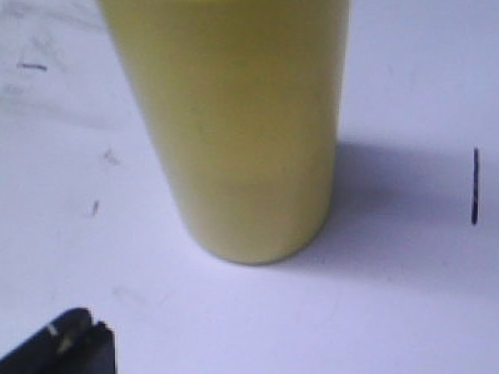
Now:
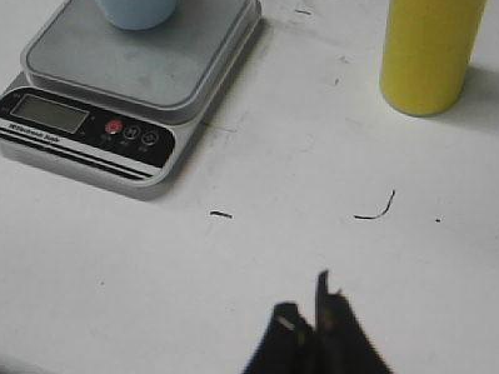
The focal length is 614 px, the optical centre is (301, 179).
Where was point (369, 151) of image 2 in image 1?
[157, 369]
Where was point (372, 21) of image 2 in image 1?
hidden
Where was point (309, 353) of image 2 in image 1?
on the gripper
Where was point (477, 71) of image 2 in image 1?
[356, 152]
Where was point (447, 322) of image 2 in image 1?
out of view
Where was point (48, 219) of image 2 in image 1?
out of view
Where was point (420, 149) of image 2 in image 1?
[262, 345]
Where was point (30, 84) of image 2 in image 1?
out of view
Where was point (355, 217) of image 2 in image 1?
out of view
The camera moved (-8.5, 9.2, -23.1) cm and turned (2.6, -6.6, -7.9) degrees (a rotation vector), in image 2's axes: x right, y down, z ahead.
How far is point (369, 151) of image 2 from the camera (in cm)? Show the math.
In image 1: (157, 369)
Lens distortion: small
Without the rotation = (157, 369) rotated by (-2.6, 6.6, 7.9) degrees = (202, 379)
Disparity in y = 379 - 151 = 228 px
Pixels from centre = 379 - 179 = 200 px
Depth = (focal length · move down - pixels from centre · move ahead) / disparity = (614 · 9.2 - 200 · (-23.1)) / 228 = (5648.8 - (-4620)) / 228 = 10268.8 / 228 = 45.0 cm
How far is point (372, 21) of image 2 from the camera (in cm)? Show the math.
In image 1: hidden, so can't triangulate
Estimated depth ≈ 53.1 cm
